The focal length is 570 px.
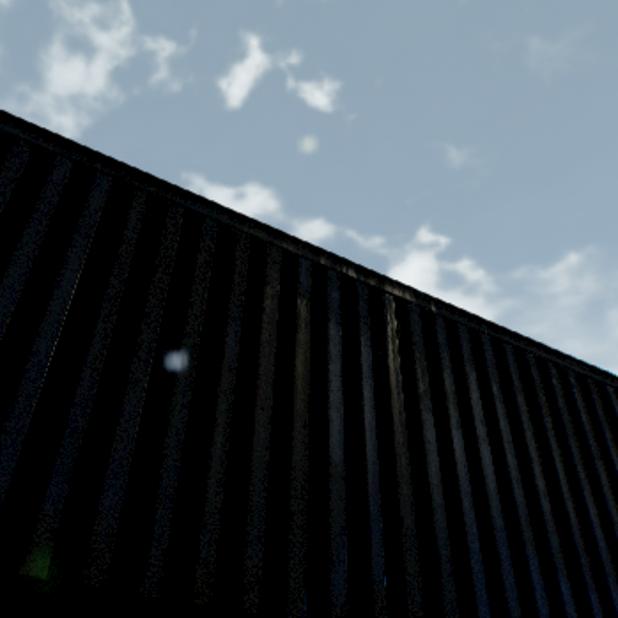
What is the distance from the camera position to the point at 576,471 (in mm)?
5569

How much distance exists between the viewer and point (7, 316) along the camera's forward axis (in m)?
3.19

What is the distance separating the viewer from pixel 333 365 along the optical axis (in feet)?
14.7

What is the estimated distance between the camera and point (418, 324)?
529cm

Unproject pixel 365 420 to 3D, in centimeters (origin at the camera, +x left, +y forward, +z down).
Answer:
(-40, 441, 80)

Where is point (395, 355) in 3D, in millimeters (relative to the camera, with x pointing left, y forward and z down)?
(-708, 4932, 362)

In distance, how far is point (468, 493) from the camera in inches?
184

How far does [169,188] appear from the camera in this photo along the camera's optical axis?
4.31 m

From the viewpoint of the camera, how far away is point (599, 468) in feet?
19.0

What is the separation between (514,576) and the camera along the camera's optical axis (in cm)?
459

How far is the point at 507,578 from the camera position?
4.51 metres

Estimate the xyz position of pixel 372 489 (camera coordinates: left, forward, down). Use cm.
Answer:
(-42, 417, 122)

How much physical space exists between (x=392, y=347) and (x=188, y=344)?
1.88 m

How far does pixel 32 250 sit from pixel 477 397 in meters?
3.86

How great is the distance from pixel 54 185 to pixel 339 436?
2683 millimetres
